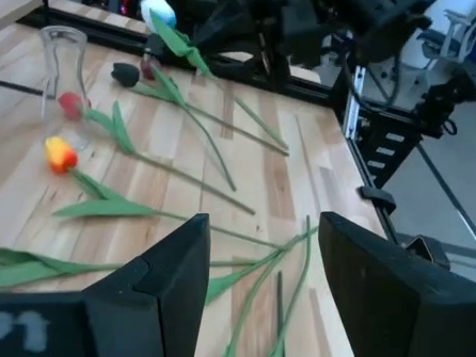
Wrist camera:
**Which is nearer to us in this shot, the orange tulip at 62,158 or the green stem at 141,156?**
orange tulip

